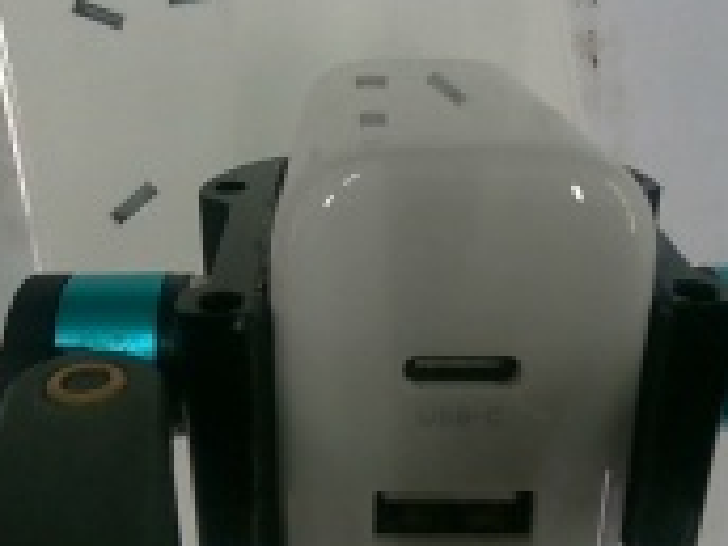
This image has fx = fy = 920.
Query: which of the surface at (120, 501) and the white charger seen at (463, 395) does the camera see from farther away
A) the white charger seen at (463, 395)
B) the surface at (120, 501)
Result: A
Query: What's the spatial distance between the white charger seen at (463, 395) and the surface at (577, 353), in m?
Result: 0.011 metres.
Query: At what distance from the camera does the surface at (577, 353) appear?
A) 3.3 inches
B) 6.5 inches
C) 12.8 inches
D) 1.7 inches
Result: A
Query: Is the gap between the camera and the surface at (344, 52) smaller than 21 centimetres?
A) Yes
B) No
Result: A
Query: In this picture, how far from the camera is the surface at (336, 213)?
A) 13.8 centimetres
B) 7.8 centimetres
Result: B
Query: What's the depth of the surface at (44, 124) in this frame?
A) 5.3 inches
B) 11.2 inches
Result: A
